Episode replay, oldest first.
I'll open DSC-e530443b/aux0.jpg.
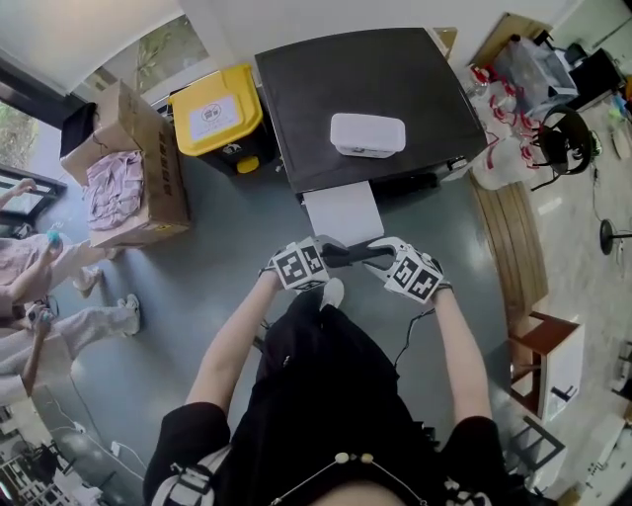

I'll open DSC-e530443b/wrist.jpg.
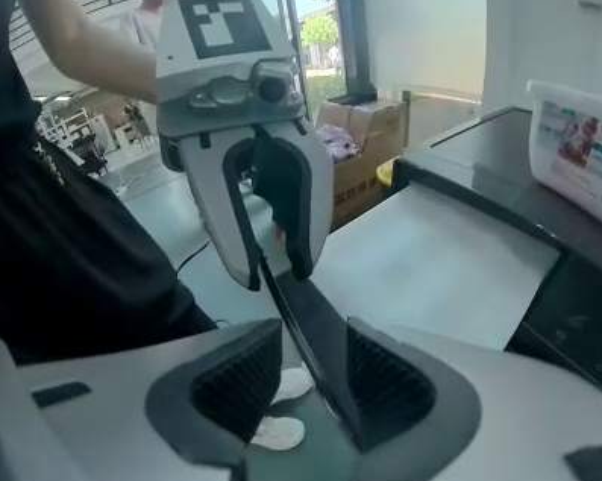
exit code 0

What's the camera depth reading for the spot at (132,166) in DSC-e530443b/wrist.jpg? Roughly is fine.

Approx. 116 inches.

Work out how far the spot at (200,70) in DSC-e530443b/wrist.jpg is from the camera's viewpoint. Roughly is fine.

Approx. 4 inches.

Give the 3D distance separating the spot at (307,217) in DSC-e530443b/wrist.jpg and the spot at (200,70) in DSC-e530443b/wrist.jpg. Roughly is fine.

Approx. 4 inches.

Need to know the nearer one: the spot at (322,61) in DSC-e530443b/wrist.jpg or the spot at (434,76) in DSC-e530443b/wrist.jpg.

The spot at (434,76) in DSC-e530443b/wrist.jpg.

